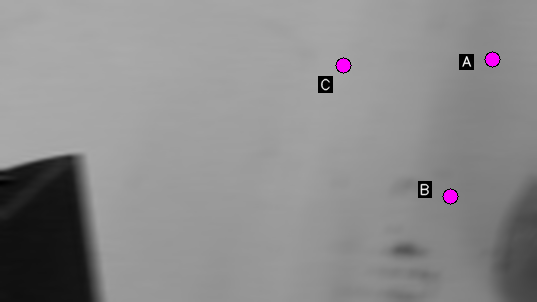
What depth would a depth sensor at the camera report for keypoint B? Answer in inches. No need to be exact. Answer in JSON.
{"estimate_in": 13}
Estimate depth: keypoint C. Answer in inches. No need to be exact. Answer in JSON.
{"estimate_in": 14}
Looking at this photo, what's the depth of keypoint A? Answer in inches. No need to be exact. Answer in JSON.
{"estimate_in": 14}
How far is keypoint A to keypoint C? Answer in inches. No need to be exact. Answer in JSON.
{"estimate_in": 3}
